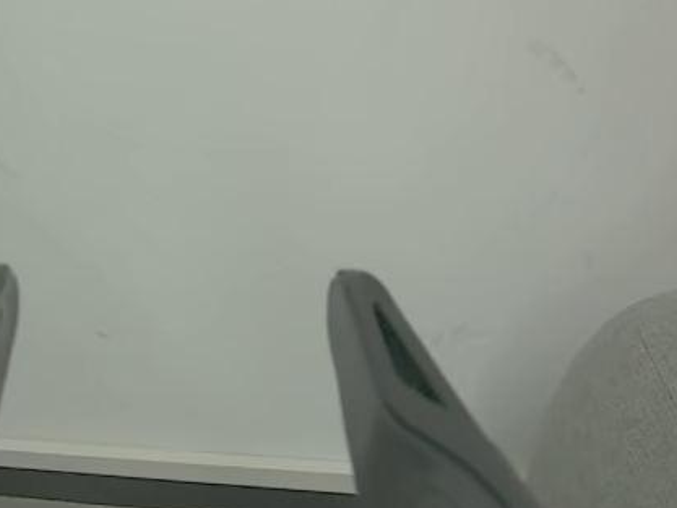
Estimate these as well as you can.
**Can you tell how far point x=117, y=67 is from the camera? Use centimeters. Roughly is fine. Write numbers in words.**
Fifty-seven centimetres.

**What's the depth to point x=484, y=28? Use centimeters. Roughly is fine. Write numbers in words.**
Fifty-six centimetres.

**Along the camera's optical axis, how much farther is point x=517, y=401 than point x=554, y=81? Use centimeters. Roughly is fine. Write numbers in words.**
Twelve centimetres.

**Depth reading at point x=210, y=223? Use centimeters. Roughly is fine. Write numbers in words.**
Sixty-three centimetres.

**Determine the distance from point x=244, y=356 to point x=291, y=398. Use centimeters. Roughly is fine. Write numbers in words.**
Six centimetres.

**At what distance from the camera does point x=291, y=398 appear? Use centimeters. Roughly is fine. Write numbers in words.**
Seventy centimetres.

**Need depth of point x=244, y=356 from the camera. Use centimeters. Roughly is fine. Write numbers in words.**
Sixty-eight centimetres.

